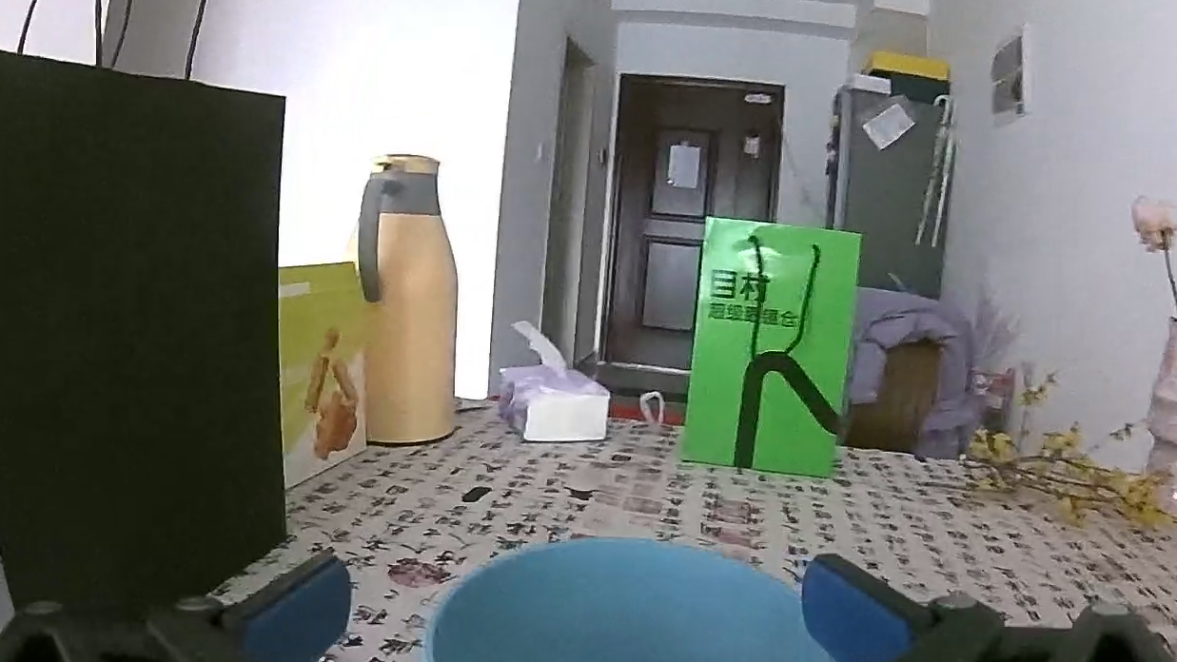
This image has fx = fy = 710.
Give me the width of the green bag at (x=777, y=285), please. Give it in millimetres. Roughly is fine. Answer: 183
Can you measure the blue bowl at (x=598, y=647) to the tissue box at (x=550, y=406) (millimetres)? Roughly is fine. Answer: 550
How long is the green bag at (x=777, y=285) at its longest point (millimetres)? Roughly is fine. Answer: 285
